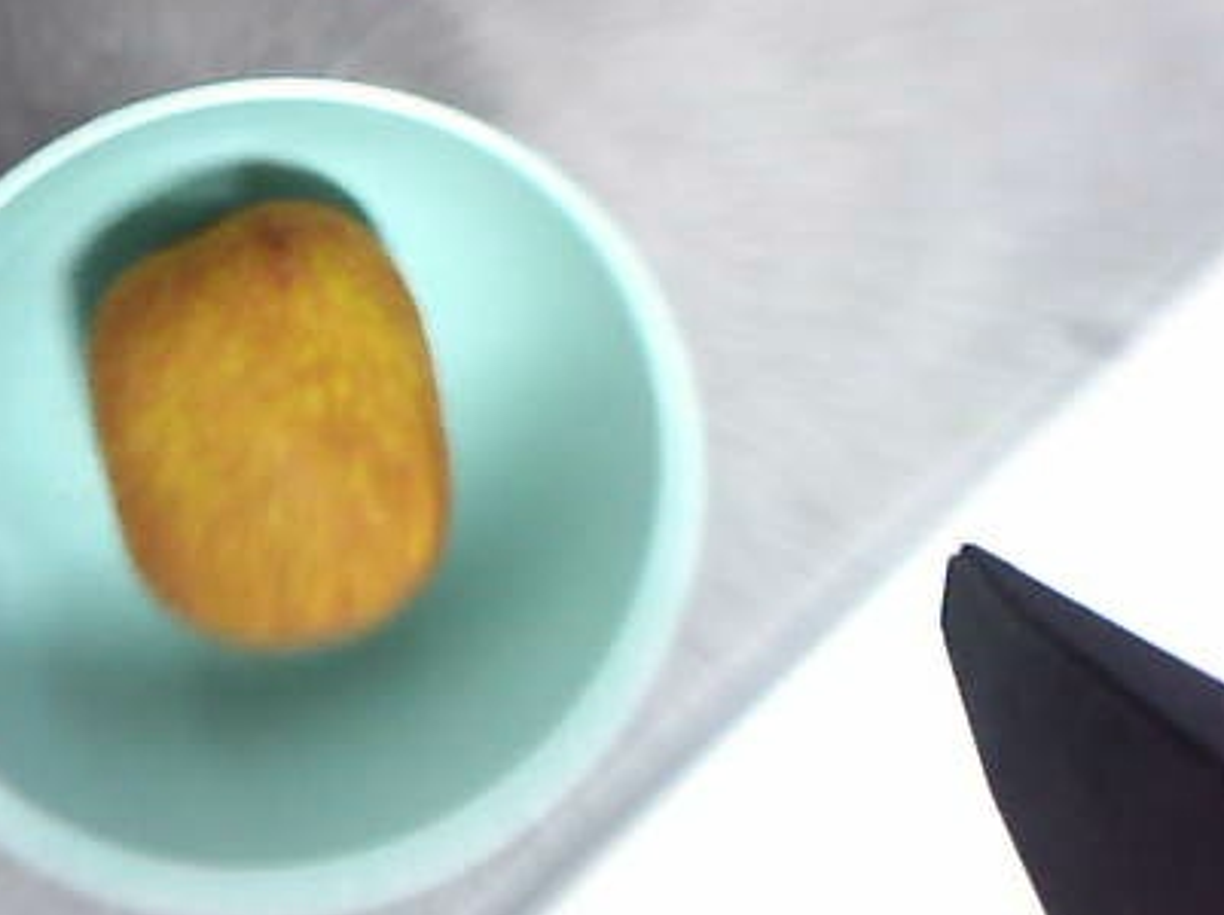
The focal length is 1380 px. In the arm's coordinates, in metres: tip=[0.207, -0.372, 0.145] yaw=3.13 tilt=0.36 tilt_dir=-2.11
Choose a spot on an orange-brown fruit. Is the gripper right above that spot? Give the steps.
Orange-brown fruit: at (270, 425)
Where the gripper would land: (339, 430)
Gap right in the image ≈ -0.010 m
Gap up in the image ≈ 0.002 m
Image right, in the arm's axes = (cos(yaw), sin(yaw)) = (cos(3.13), sin(3.13)) = (-1.000, 0.012)
Image up, in the arm's axes = (-sin(yaw), cos(yaw)) = (-0.012, -1.000)
Move = gap right × image right + gap up × image up = -0.010 × (-1.000, 0.012) + 0.002 × (-0.012, -1.000) = (0.010, -0.002) m
Target = tip + move = (0.207, -0.372) + (0.010, -0.002) = (0.217, -0.374) m
Length of the move = √(0.010² + (-0.002)²) = 0.010 m
Lined up (within 0.02 m)? 0.010 < 0.02, so yes
